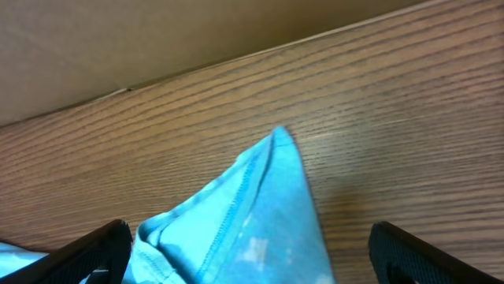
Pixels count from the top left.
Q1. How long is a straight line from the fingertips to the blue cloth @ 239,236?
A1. The gap is 4.7 in.

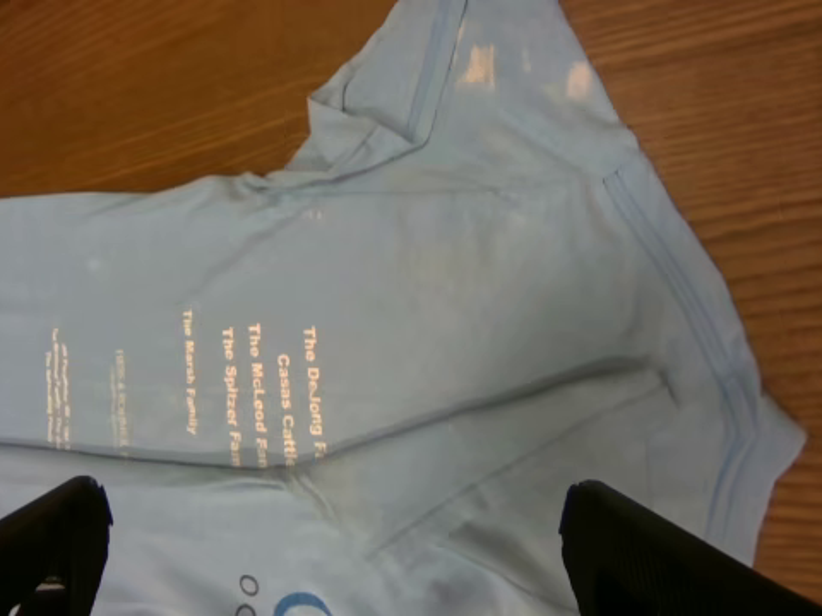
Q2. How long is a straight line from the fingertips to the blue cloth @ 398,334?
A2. The gap is 9.6 in.

